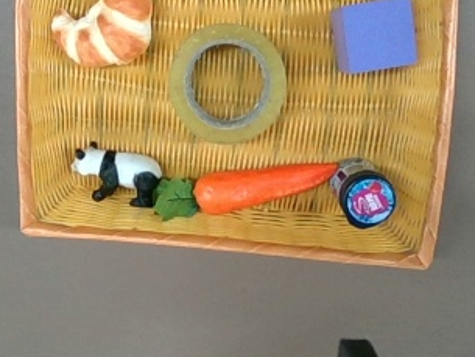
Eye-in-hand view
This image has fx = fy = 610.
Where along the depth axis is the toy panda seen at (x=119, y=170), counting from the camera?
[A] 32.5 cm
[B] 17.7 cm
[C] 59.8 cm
[C]
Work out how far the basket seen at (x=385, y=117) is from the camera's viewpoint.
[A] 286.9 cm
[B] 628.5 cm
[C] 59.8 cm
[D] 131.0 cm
[C]
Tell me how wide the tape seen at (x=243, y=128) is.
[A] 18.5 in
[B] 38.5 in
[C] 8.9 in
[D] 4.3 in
[D]
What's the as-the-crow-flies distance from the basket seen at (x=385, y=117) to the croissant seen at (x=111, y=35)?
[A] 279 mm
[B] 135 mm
[A]
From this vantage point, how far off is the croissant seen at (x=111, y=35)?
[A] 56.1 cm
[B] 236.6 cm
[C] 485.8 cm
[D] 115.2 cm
[A]
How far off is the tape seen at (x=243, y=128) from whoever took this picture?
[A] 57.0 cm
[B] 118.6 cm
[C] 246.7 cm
[A]
